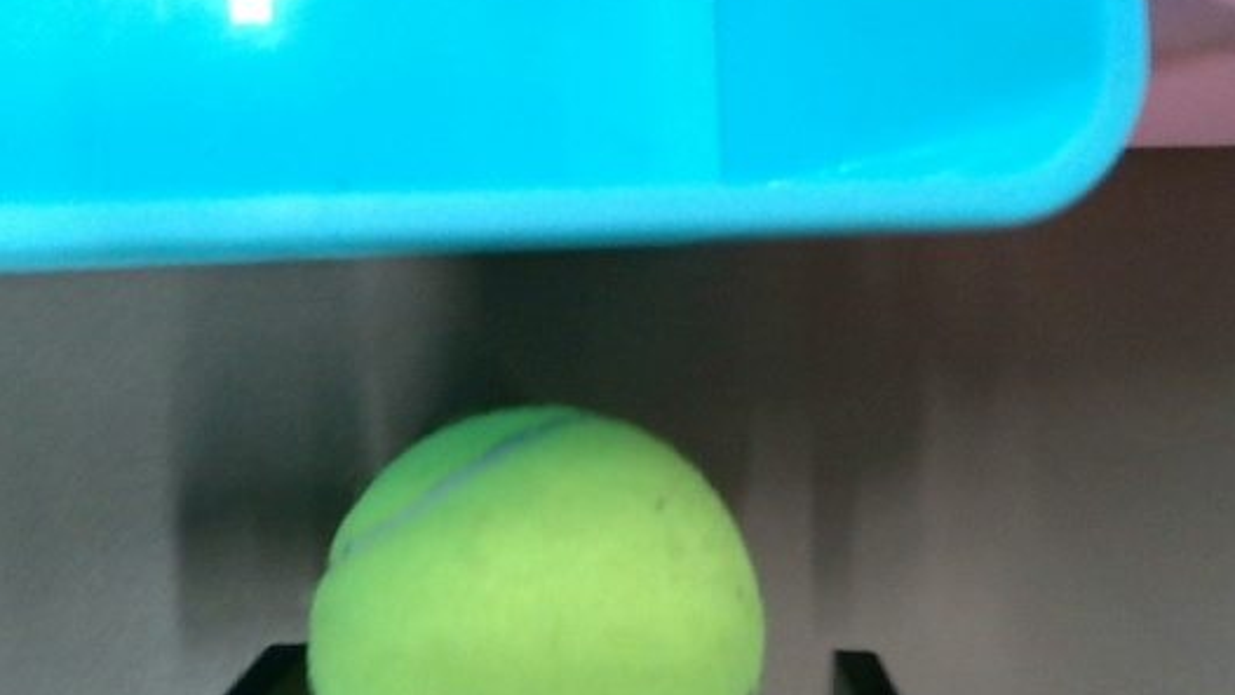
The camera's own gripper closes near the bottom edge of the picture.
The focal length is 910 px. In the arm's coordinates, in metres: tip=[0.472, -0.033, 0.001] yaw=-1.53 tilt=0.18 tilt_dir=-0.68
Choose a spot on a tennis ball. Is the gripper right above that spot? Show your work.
Tennis ball: at (534, 651)
Going straight down, the gripper lands at: (582, 675)
Gap right in the image ≈ -0.009 m
Gap up in the image ≈ 0.020 m
Image right, in the arm's axes = (cos(yaw), sin(yaw)) = (cos(-1.53), sin(-1.53)) = (0.041, -0.999)
Image up, in the arm's axes = (-sin(yaw), cos(yaw)) = (0.999, 0.041)
Move = gap right × image right + gap up × image up = -0.009 × (0.041, -0.999) + 0.020 × (0.999, 0.041) = (0.020, 0.010) m
Target = tip + move = (0.472, -0.033) + (0.020, 0.010) = (0.492, -0.023) m
Length of the move = √(0.020² + 0.010²) = 0.022 m
Lined up (within 0.02 m)? 0.022 ≥ 0.02, so no
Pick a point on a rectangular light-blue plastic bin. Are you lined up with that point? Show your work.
Rectangular light-blue plastic bin: at (210, 17)
Going straight down, the gripper lands at: (582, 675)
Gap right in the image ≈ -0.067 m
Gap up in the image ≈ 0.120 m
Image right, in the arm's axes = (cos(yaw), sin(yaw)) = (cos(-1.53), sin(-1.53)) = (0.041, -0.999)
Image up, in the arm's axes = (-sin(yaw), cos(yaw)) = (0.999, 0.041)
Move = gap right × image right + gap up × image up = -0.067 × (0.041, -0.999) + 0.120 × (0.999, 0.041) = (0.117, 0.072) m
Target = tip + move = (0.472, -0.033) + (0.117, 0.072) = (0.589, 0.039) m
Length of the move = √(0.117² + 0.072²) = 0.137 m
Lined up (within 0.02 m)? 0.137 ≥ 0.02, so no
